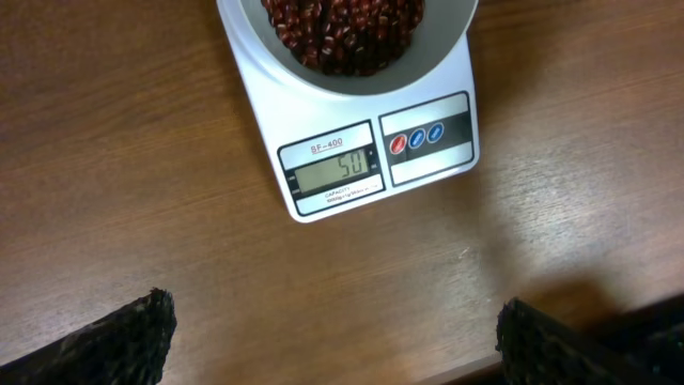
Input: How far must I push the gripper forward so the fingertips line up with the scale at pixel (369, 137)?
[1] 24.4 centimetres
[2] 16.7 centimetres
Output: 2
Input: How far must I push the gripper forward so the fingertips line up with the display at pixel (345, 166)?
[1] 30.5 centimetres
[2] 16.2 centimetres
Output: 2
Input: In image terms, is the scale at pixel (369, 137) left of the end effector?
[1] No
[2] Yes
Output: 1
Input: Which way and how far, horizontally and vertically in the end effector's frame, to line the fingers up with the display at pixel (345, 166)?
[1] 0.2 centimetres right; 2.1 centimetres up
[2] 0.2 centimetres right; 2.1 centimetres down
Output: 2
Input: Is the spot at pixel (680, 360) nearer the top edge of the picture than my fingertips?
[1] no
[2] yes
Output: 1
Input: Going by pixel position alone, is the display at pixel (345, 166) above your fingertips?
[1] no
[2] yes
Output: 2
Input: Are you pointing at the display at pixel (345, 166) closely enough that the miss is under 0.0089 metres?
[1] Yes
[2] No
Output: 2
